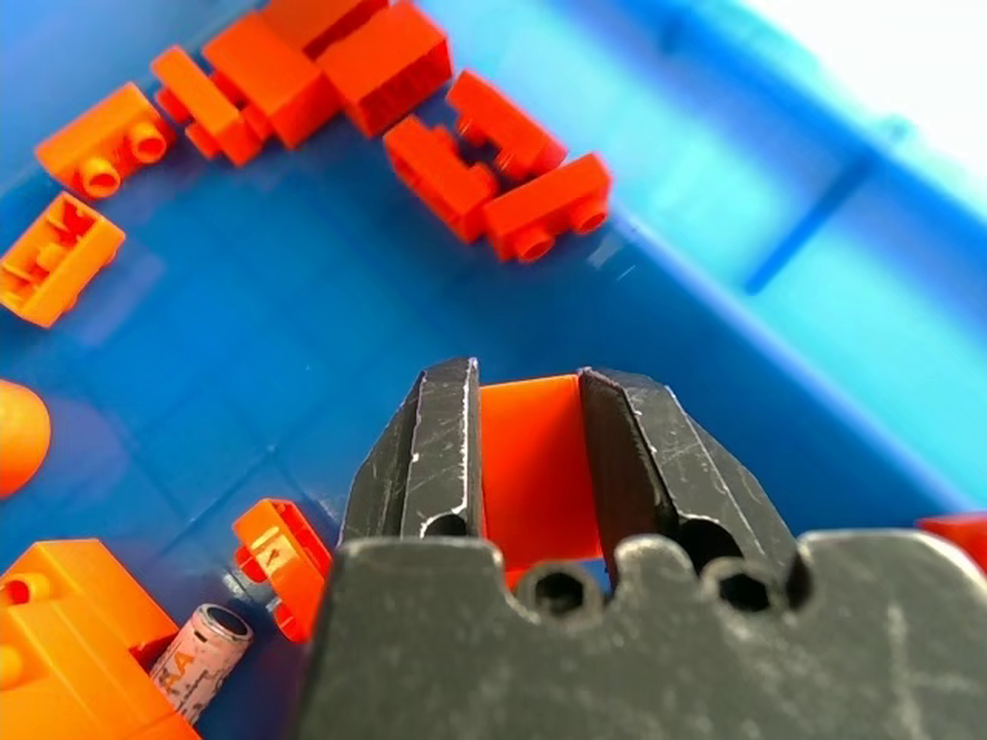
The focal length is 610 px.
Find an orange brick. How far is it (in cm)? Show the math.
Location: (121, 134)
Endpoints: (59, 181), (156, 112)
Span in the image = √((156 − 59)² + (181 − 112)²) = 119 px
Real span ≈ 3.5 cm
Depth = focal length × real span ÷ span in the image = 610 × 3.5 ÷ 119 = 17.9 cm
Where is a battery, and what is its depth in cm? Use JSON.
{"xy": [213, 639], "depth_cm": 13.6}
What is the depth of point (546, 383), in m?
0.11
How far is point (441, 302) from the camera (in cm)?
16.5
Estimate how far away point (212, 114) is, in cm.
17.2
